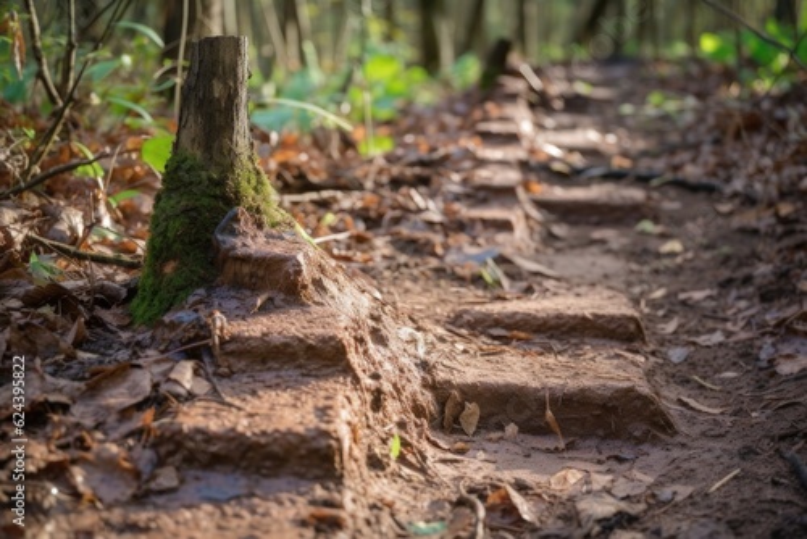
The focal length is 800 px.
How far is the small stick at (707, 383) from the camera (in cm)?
294.2
